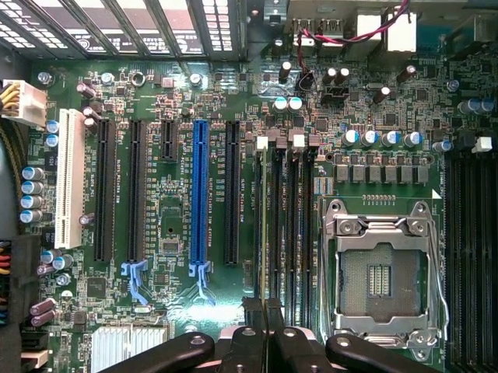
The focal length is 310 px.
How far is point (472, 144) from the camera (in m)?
0.186
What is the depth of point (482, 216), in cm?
19.7
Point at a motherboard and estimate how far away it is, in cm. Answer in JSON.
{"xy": [180, 257], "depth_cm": 19.8}
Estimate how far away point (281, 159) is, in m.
0.196
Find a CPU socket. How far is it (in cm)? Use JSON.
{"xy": [381, 272], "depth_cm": 19.5}
